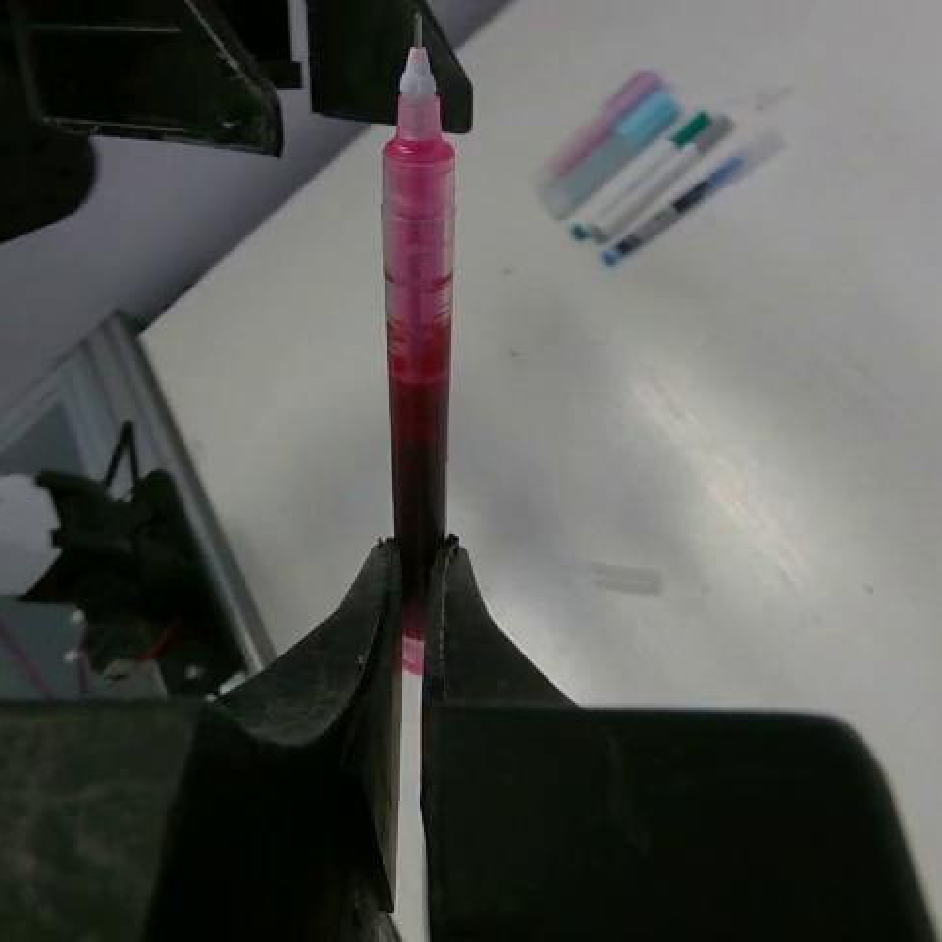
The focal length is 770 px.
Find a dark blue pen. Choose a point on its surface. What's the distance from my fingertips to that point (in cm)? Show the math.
Where the fingertips would meet: pixel (420, 562), depth ≈ 14.9 cm
Dark blue pen: pixel (762, 146), depth ≈ 53.1 cm
Ahead = object depth − fingertip depth = 53.1 − 14.9 = 38.2 cm
Right of the fingertips ≈ 22.4 cm
Down from the fingertips ≈ -24.1 cm
Distance = √(ahead² + right² + down²) = √(38.2² + 22.4² + (-24.1)²) = 50.4 cm
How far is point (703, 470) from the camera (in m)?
0.485
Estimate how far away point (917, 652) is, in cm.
41.0
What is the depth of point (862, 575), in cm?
43.1
